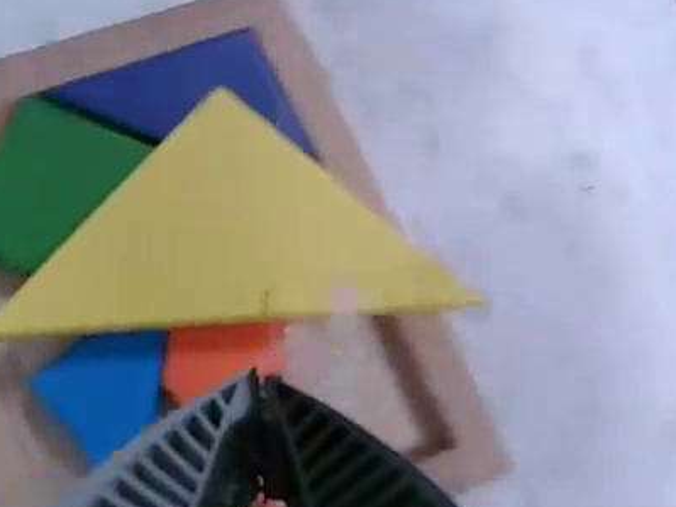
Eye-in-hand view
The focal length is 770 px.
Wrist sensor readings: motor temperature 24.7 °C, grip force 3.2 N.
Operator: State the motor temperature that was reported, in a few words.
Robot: 24.7 °C
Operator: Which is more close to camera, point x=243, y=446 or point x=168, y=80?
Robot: point x=243, y=446
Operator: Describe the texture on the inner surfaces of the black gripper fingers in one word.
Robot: Ribbed
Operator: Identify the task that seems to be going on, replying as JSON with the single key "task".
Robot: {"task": "placing shaped pieces into a puzzle tray"}
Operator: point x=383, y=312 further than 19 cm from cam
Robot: no
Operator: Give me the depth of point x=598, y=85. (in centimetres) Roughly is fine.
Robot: 17 cm
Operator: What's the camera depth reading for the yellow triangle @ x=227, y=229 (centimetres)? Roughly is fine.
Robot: 14 cm
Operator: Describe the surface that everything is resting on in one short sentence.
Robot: Everything is resting on a pale, whitish surface.
